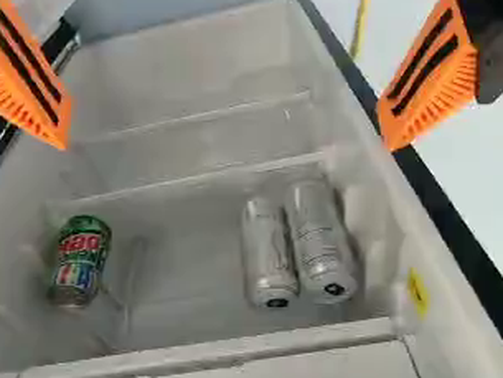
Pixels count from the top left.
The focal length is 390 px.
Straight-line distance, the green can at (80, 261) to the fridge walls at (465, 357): 40.5 cm.
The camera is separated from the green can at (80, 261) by 45.9 cm.
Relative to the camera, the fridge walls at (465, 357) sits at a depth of 22.9 cm.
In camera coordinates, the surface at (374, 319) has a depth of 32.4 cm.
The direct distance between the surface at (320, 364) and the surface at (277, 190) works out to 26.1 cm.
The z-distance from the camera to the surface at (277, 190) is 52.0 cm.
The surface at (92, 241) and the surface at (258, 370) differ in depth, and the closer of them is the surface at (258, 370).
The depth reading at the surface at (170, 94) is 80.6 cm.
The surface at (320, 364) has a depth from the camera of 29.6 cm.
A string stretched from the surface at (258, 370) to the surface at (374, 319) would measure 10.5 cm.
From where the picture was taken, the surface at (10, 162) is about 47.4 cm away.
